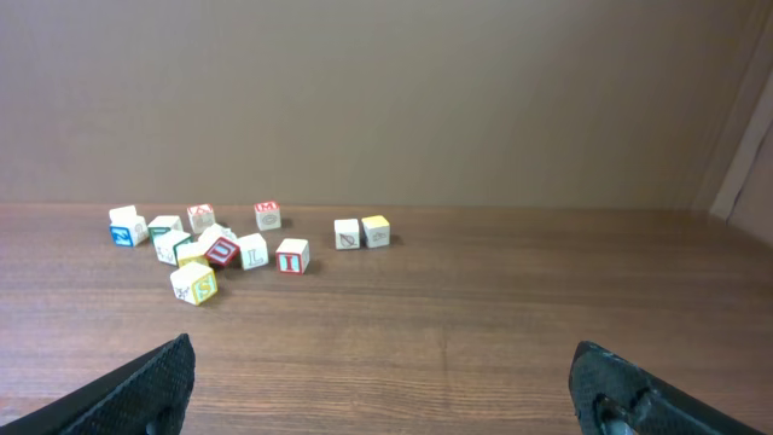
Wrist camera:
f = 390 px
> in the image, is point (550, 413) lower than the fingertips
Yes.
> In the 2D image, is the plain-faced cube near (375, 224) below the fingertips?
No.
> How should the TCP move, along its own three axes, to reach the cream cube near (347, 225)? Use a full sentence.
Using the gripper's own axes, the move from the fingertips to the cream cube near (347, 225) is 4.8 cm left, 14.9 cm down and 38.3 cm forward.
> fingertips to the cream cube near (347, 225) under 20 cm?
no
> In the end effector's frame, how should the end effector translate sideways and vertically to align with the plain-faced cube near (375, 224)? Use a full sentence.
To center the plain-faced cube near (375, 224) on the tool axis, the gripper moves 1.3 cm left and 15.0 cm down.
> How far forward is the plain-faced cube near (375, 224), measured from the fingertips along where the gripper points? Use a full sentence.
Measured along the approach axis, the fingertips are short of the plain-faced cube near (375, 224) by 38.8 cm.
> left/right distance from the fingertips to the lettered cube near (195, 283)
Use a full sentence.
The arm's lateral step to align the jaws with the lettered cube near (195, 283) is 19.1 cm left.
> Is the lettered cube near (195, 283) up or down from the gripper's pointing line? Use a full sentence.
To aim directly at the lettered cube near (195, 283), the end effector must shift, in its own frame, down.
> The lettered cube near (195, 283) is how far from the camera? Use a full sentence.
The distance from the camera to the lettered cube near (195, 283) is 39.3 cm.
